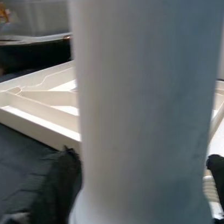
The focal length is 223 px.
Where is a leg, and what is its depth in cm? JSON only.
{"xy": [144, 125], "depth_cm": 5.6}
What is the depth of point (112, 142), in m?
0.061
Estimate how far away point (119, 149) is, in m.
0.060
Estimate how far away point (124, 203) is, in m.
0.065
